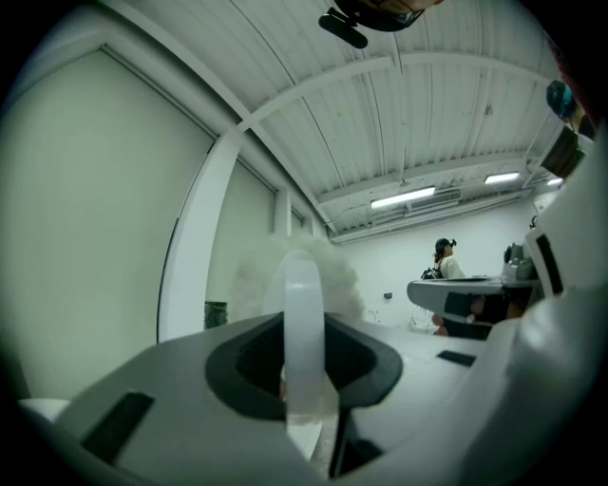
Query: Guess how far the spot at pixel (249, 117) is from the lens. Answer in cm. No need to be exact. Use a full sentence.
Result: Measured from the camera, the spot at pixel (249, 117) is 109 centimetres away.
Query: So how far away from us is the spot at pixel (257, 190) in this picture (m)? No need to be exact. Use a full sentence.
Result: The camera sees the spot at pixel (257, 190) at a depth of 1.62 metres.
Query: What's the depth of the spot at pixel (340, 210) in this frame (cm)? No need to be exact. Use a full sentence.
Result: The distance from the camera to the spot at pixel (340, 210) is 305 centimetres.
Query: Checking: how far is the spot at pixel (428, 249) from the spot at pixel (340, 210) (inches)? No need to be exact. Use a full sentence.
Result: The spot at pixel (428, 249) and the spot at pixel (340, 210) are 92 inches apart.
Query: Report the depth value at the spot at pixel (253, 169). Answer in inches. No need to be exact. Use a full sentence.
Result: The spot at pixel (253, 169) appears at a camera distance of 61 inches.
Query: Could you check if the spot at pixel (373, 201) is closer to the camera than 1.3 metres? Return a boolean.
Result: false
